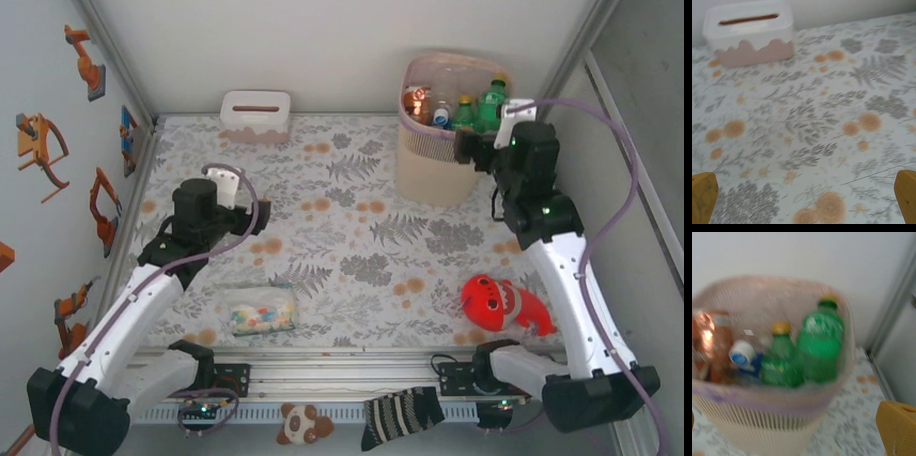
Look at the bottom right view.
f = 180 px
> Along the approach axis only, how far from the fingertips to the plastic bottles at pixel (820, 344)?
14.6 centimeters
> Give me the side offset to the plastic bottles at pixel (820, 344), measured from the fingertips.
right 4.8 centimeters
